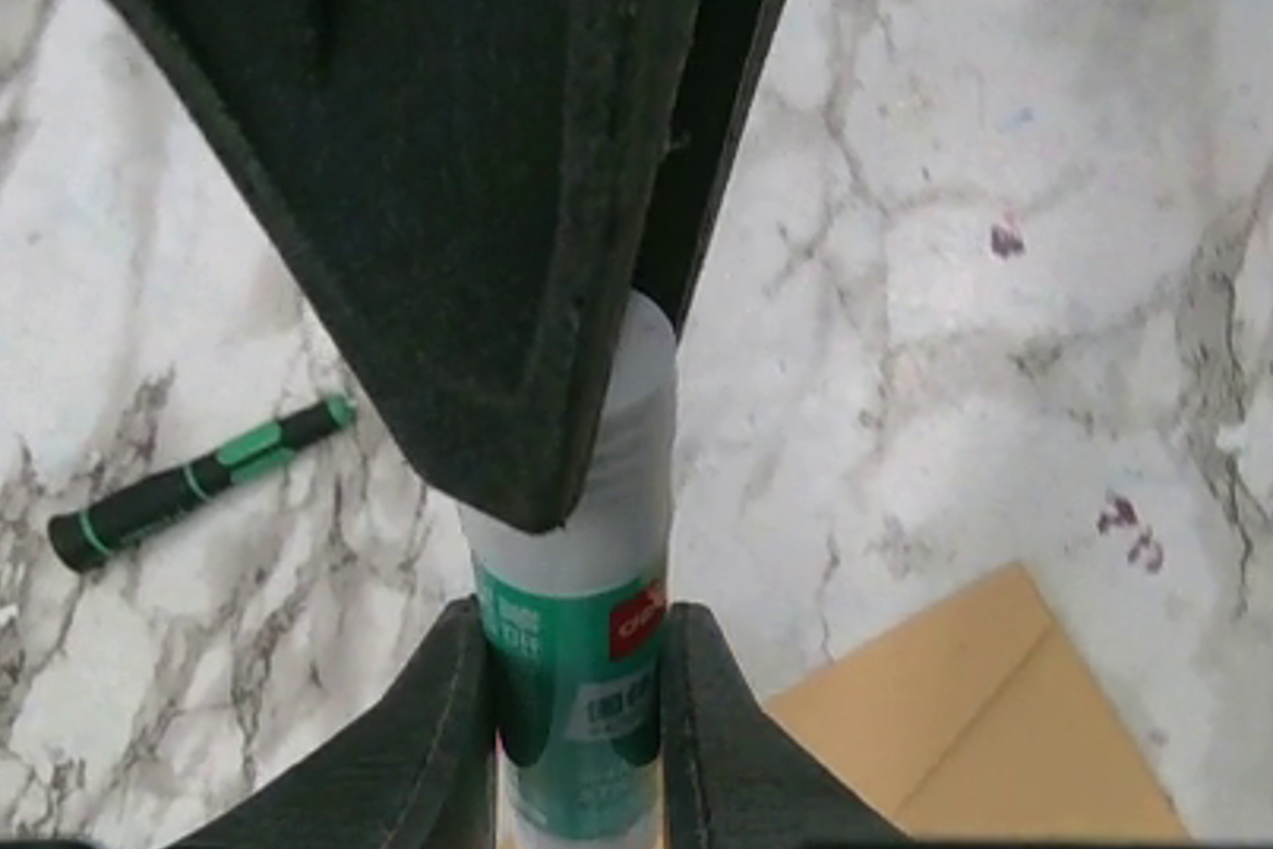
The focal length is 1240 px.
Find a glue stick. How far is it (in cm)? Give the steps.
Position in the image: (576, 601)
Edge pixels: (478, 585), (665, 592)
Size in the image = sqrt((665 - 478)**2 + (592 - 585)**2) = 187 px
Actual size ~ 1.9 cm
Depth = focal length * actual size / size in the image = 1240 * 1.9 / 187 = 12.6 cm
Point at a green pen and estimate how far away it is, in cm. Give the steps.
Position in the image: (83, 538)
Edge pixels: (55, 552), (352, 419)
Size in the image = sqrt((352 - 55)**2 + (552 - 419)**2) = 325 px
Actual size ~ 9.8 cm
Depth = focal length * actual size / size in the image = 1240 * 9.8 / 325 = 37.4 cm
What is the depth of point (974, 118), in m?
0.343
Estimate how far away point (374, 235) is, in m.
0.086
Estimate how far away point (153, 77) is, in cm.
42.6
